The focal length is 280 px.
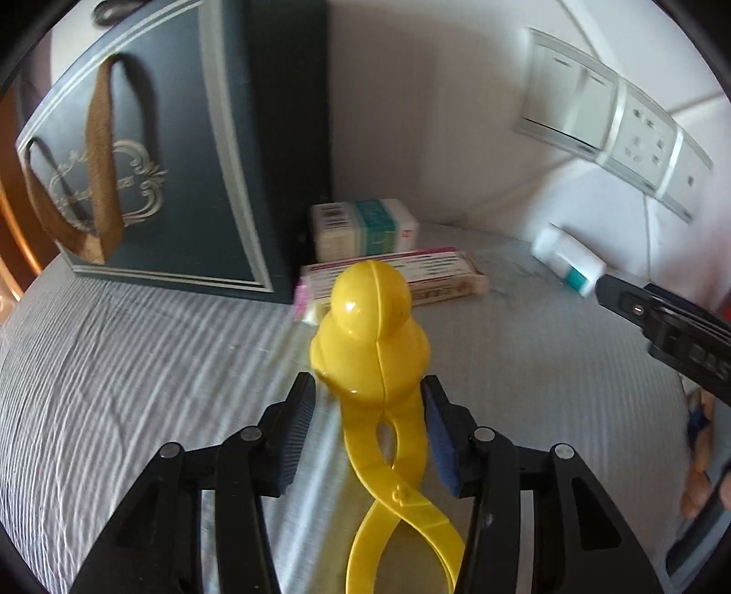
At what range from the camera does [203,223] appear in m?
0.105

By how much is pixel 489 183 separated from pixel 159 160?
0.185 m

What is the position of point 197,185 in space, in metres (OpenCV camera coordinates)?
(-0.067, -0.050, 0.091)

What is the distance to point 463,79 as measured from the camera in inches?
4.45

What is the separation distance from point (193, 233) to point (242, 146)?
0.051m

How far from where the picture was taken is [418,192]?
0.177 m

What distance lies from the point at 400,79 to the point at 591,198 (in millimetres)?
151

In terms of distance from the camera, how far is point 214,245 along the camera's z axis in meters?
0.115

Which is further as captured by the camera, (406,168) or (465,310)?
(406,168)

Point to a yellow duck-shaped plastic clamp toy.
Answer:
(370, 338)

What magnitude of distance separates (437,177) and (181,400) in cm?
19.3

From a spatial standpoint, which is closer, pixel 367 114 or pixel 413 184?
pixel 367 114

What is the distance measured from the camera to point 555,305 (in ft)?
0.451

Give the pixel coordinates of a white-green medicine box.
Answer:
(362, 225)

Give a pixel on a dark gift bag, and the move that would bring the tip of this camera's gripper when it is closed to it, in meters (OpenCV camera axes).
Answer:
(160, 155), offset (-0.082, -0.096, -0.053)

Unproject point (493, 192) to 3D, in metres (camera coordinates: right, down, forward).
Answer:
(0.087, -0.078, 0.163)

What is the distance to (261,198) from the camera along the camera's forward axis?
0.098 meters

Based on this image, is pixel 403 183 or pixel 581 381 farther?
pixel 403 183

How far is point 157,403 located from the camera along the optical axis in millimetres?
100

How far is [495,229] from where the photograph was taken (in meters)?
0.183

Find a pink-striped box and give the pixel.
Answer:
[434, 268]
